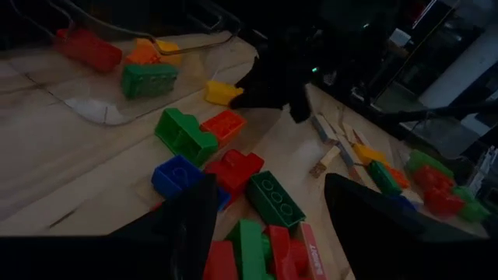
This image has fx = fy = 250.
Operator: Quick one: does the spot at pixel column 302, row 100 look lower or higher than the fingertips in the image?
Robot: higher
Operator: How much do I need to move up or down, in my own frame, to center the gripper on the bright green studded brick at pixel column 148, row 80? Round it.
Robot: up by 2 centimeters
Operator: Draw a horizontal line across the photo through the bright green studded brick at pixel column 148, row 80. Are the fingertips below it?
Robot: yes
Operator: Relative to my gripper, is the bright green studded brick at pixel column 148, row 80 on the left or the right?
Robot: left
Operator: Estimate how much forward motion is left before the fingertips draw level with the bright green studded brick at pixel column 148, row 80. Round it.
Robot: 22 centimeters
